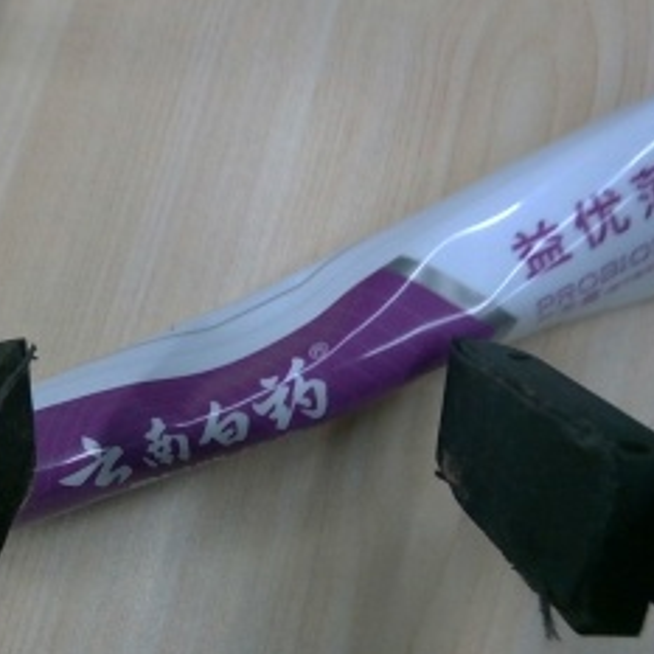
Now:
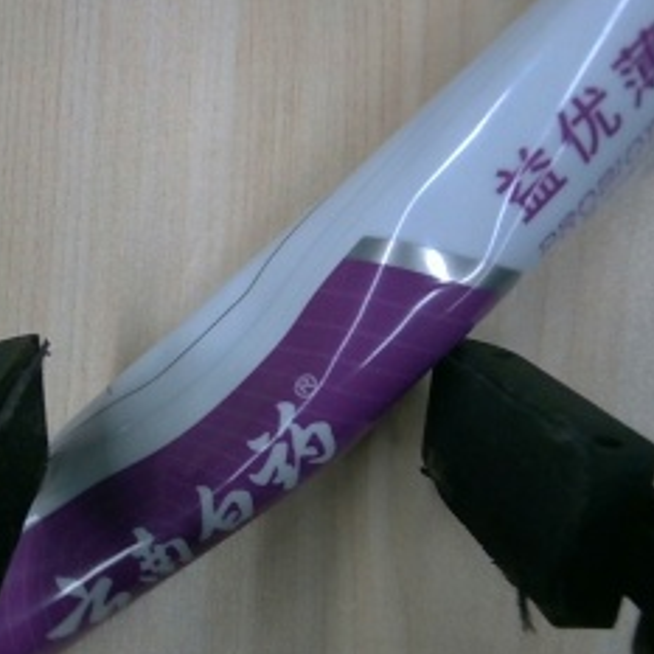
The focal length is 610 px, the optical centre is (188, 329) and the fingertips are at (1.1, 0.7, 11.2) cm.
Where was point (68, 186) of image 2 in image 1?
[164, 170]
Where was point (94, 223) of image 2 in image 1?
[176, 200]
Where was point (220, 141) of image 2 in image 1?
[288, 153]
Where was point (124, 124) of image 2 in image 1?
[218, 130]
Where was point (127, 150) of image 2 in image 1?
[216, 149]
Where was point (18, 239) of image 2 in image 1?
[117, 203]
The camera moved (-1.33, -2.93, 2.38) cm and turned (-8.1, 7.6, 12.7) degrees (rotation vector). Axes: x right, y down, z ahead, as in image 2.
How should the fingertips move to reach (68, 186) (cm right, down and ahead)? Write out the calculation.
Match in image 1: (164, 170)
Lens distortion: small
Corrected for the turn = (164, 170) rotated by (8.1, -7.6, -12.7) degrees = (32, 90)
Parallax in y = 90 - 186 = -96 px
Pixels from centre = 90 - 329 = -239 px
Depth = (focal length · move down - pixels from centre · move ahead) / parallax = (610 · (-2.93) - (-239) · 2.38) / (-96) = (-1787.3 - (-568.82)) / (-96) = -1218.48 / (-96) = 12.7 cm
Right of the camera = (x - centre x) · depth / focal length = (68 - 188) · 12.7 / 610 = -2.5 cm
Down from the camera = (y - centre y) · depth / focal length = (186 - 329) · 12.7 / 610 = -3.0 cm
Offset = (right, down, depth) - fingertips = (-2.5, -3.0, 12.7) - (1.1, 0.7, 11.2) = (-3.6, -3.7, 1.5) cm
If I closed now, would that point be between the fingertips? no
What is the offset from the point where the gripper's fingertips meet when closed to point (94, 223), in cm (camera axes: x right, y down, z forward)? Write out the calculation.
Match in image 1: (176, 200)
Lens distortion: small
Corrected for the turn = (176, 200) rotated by (8.1, -7.6, -12.7) degrees = (53, 120)
Parallax in y = 120 - 223 = -103 px
Pixels from centre = 120 - 329 = -209 px
Depth = (focal length · move down - pixels from centre · move ahead) / parallax = (610 · (-2.93) - (-209) · 2.38) / (-103) = (-1787.3 - (-497.42)) / (-103) = -1289.88 / (-103) = 12.5 cm
Right of the camera = (x - centre x) · depth / focal length = (94 - 188) · 12.5 / 610 = -1.9 cm
Down from the camera = (y - centre y) · depth / focal length = (223 - 329) · 12.5 / 610 = -2.2 cm
Offset = (right, down, depth) - fingertips = (-1.9, -2.2, 12.5) - (1.1, 0.7, 11.2) = (-3.0, -2.9, 1.3) cm
If I closed now, would that point be between the fingertips? no
